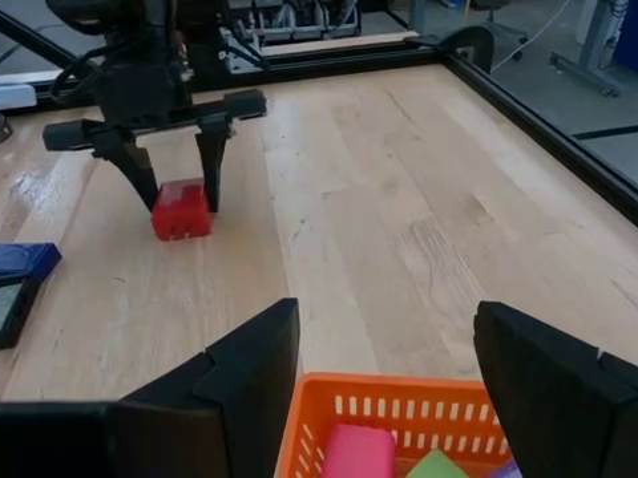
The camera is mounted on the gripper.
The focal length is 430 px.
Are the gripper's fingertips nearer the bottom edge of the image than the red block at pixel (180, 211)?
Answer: Yes.
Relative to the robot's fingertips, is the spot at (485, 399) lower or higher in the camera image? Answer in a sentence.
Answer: In the camera image, the spot at (485, 399) appears lower than the robot's fingertips.
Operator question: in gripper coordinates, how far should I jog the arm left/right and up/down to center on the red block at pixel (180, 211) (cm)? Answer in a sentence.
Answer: In the gripper's frame, pointing the fingers straight at the red block at pixel (180, 211) calls for a shift of 15.1 cm to the left and 4.9 cm down.
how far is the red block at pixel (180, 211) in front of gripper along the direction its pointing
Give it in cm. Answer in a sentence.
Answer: Along the tool axis, the red block at pixel (180, 211) sits beyond the tool tip by 25.5 cm.
